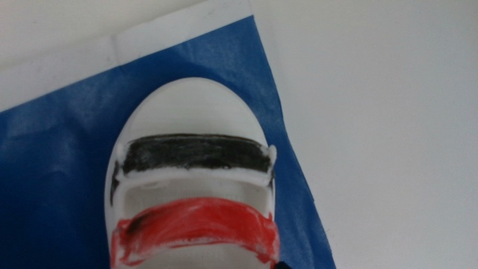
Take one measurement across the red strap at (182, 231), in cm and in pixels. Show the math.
True size ~ 6.1 cm
Endpoints: (113, 233), (277, 229)
Apparent size = sqrt((277 - 113)**2 + (233 - 229)**2) = 164 px
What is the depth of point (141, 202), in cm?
11.8
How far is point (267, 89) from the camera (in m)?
0.151
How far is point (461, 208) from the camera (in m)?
0.183
